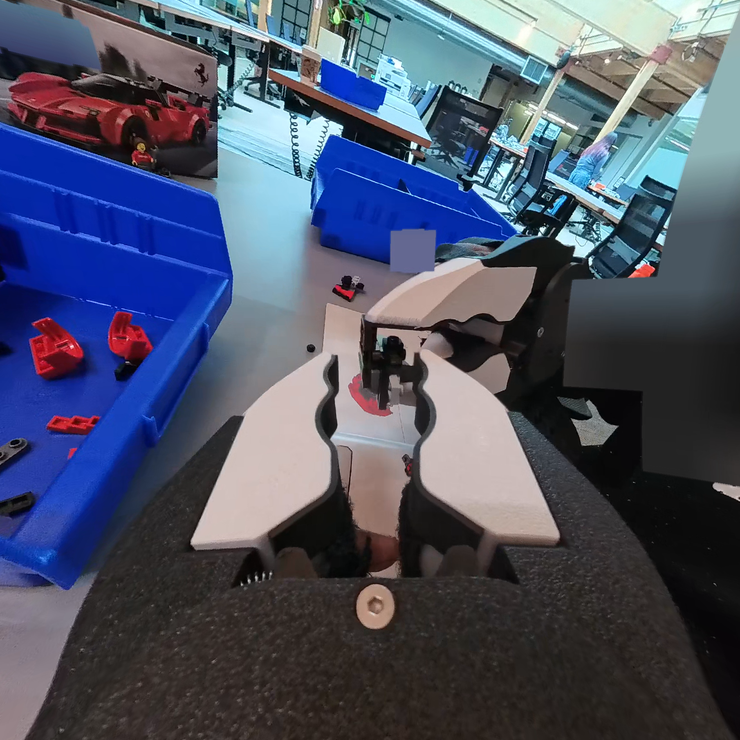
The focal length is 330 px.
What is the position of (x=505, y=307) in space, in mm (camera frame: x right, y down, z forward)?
(66, -30, 159)

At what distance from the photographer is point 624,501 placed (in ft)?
0.82

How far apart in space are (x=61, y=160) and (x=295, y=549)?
0.27 metres

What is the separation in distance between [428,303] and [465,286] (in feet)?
0.06

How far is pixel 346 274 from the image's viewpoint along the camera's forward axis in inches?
17.02

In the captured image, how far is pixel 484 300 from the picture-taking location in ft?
0.49

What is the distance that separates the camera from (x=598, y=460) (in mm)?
291

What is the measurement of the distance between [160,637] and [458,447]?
0.214 ft

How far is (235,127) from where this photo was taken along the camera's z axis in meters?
3.51

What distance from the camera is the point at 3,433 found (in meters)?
0.17

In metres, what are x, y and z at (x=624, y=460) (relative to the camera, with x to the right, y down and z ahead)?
(0.212, 0.075, 0.267)

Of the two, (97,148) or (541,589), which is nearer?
(541,589)

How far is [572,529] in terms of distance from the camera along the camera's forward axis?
62 millimetres

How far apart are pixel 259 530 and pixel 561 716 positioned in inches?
2.08

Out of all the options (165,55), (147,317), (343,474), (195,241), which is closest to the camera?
(343,474)

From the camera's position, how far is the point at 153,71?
0.41 meters

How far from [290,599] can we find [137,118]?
58.4cm

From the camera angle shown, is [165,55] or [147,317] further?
[165,55]

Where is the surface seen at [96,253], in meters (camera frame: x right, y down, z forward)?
(-0.189, -0.080, 0.235)

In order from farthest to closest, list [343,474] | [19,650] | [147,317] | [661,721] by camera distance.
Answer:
[147,317] > [343,474] > [19,650] > [661,721]

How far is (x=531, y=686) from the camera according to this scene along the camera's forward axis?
4.0cm
